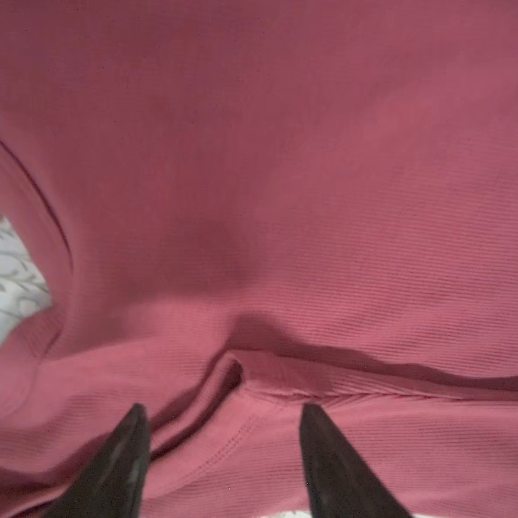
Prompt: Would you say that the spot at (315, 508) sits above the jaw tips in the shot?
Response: no

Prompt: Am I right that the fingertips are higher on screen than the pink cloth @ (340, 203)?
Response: no

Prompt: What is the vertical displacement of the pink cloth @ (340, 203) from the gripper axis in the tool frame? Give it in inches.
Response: 2.1 inches up

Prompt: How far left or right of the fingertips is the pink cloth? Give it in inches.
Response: 1.8 inches right

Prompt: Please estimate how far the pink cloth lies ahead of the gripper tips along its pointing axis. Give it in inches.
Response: 1.9 inches

